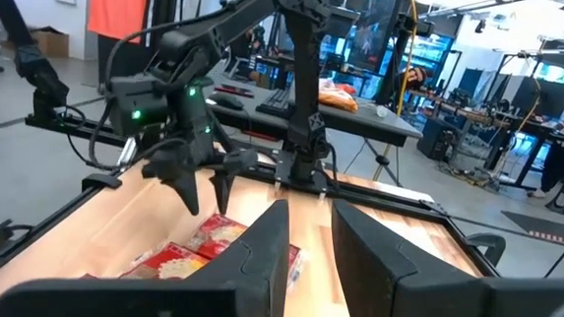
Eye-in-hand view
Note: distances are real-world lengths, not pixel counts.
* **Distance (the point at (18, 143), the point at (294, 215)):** 8.5 feet
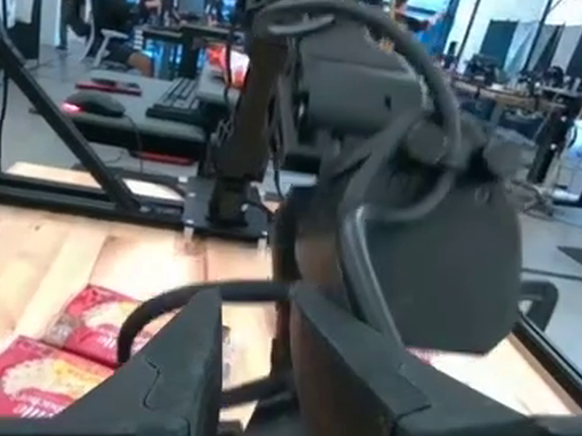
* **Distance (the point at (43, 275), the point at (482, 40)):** 17.0 feet
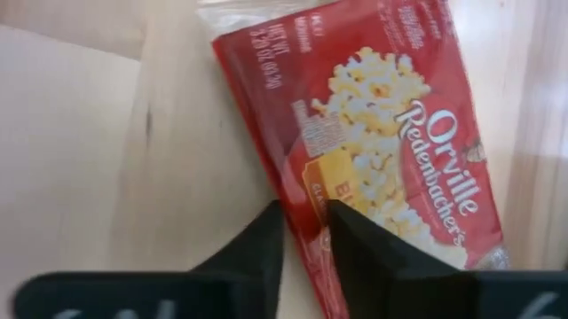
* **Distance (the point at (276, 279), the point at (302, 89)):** 0.2 feet
